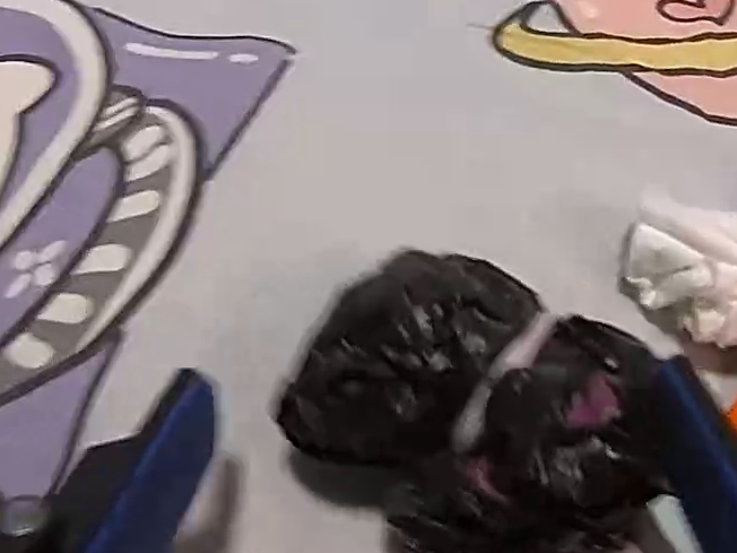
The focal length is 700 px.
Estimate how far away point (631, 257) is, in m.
0.185
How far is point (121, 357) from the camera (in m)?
0.150
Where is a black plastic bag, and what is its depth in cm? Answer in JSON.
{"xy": [408, 343], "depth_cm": 12.7}
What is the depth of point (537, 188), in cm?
21.0
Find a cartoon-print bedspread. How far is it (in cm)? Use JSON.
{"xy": [214, 0], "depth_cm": 24.6}
